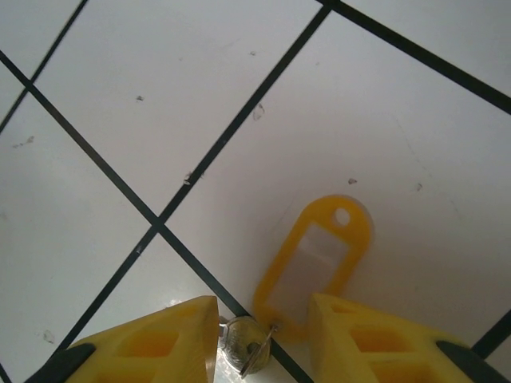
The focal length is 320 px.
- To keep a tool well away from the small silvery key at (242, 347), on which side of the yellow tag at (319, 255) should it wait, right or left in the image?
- Right
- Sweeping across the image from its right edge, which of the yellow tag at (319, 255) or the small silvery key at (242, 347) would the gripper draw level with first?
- The yellow tag
